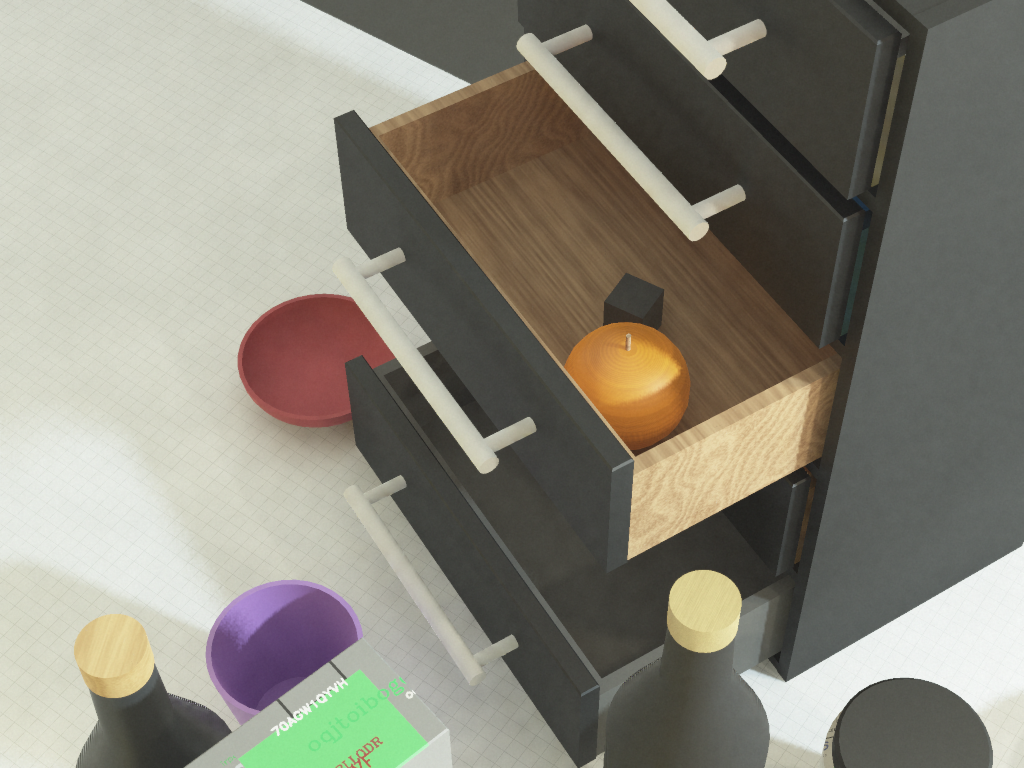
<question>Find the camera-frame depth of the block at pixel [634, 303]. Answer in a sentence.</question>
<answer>The depth is 94.4cm.</answer>
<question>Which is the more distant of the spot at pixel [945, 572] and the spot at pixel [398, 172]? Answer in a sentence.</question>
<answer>The spot at pixel [945, 572] is farther.</answer>
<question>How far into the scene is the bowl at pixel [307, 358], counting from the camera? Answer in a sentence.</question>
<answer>It's about 122.2cm away.</answer>
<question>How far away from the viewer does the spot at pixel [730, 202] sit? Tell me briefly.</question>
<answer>Maybe 83.3cm.</answer>
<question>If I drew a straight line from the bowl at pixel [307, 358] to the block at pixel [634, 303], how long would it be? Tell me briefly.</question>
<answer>Best guess: 34.3cm.</answer>
